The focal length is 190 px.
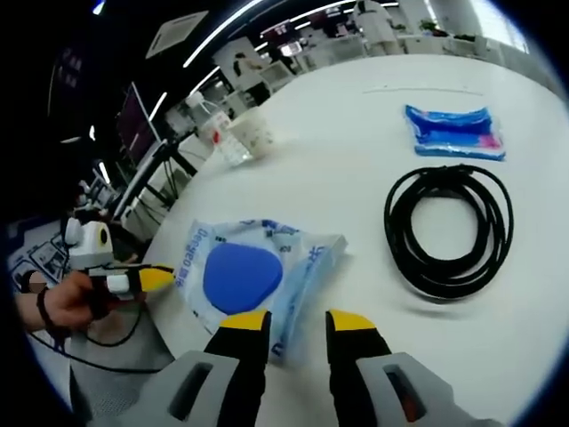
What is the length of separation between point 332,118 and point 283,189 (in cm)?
18.1

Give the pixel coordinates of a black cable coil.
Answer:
(449, 233)

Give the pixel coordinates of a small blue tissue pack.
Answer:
(453, 132)

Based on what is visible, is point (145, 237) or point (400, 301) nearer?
point (400, 301)

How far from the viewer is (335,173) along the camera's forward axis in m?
0.212

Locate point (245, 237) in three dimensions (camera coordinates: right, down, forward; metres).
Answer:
(-0.052, 0.016, 0.202)

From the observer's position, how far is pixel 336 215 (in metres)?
0.177

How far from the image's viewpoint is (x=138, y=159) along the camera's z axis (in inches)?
20.49

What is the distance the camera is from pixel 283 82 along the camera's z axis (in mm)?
2115

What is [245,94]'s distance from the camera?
2.870 metres

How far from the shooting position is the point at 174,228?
0.364 m

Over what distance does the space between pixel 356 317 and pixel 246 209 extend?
0.671 ft

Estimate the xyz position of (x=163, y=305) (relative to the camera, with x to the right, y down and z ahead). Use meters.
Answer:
(-0.214, 0.137, 0.234)

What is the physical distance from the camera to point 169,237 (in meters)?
0.354

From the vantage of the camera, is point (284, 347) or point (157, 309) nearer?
point (284, 347)

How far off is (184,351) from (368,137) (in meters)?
0.369

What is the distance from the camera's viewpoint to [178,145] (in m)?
0.573

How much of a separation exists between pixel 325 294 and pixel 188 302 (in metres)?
0.174

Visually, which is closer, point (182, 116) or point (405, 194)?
point (405, 194)
